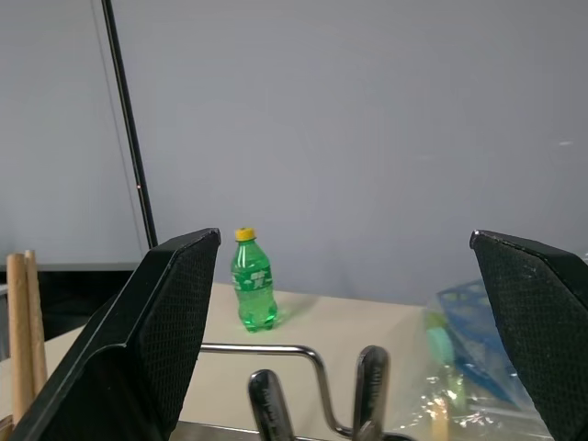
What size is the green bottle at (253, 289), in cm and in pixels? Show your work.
Real span: about 16.4 cm
Opposite edges: (243, 227), (260, 329)
Apparent span = sqrt((260 - 243)^2 + (329 - 227)^2) = 103 px
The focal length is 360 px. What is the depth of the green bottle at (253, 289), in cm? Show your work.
Distance from the camera = focal length * real span / apparent span = 360 * 16.4 / 103 = 57.3 cm
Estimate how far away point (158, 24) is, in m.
0.846
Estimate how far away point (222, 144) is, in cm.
85.6
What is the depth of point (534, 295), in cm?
7.5
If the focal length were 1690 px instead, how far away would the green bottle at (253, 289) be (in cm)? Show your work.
Distance from the camera = focal length * real span / apparent span = 1690 * 16.4 / 103 = 269.1 cm
